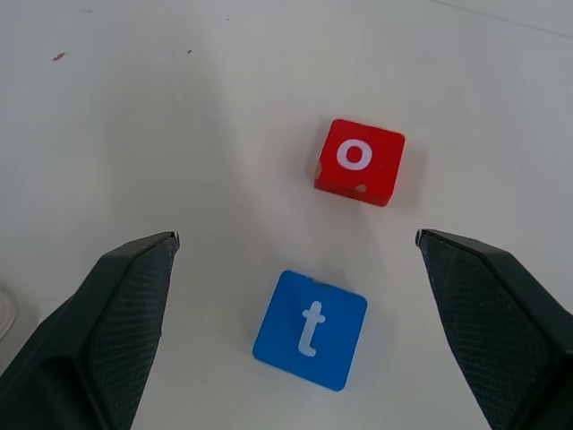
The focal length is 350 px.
Identify the one closer to the camera: the surface at (141,293) or the surface at (274,139). Format: JSON
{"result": "surface at (141,293)"}

What depth does the camera see the surface at (266,235) at? (in inches) Roughly is fine. Format: JSON
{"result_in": 6}

Is the surface at (175,32) or the surface at (119,173) the nearer one? Format: JSON
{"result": "surface at (119,173)"}

Depth reading at the surface at (204,124)? (in inches) Roughly is fine. Format: JSON
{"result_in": 7}

How much distance separates the camera from the surface at (293,310)? (in inches) Roughly is fine. Format: JSON
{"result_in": 5}

How distant is the surface at (266,235) from the surface at (204,124)? (in inches) Roughly is fine. Format: JSON
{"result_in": 3}

